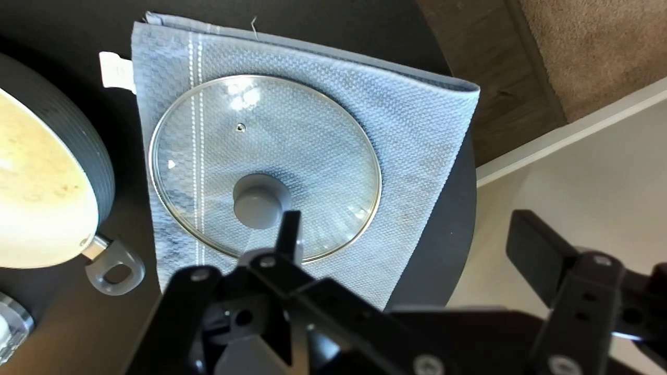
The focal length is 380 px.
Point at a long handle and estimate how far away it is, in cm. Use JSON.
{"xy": [107, 253], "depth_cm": 44.6}
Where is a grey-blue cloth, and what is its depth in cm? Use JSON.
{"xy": [410, 104], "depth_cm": 38.5}
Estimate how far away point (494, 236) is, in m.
1.10
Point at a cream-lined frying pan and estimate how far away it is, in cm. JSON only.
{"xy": [56, 172], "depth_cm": 46.1}
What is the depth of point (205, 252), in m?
0.52
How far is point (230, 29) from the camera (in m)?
0.36
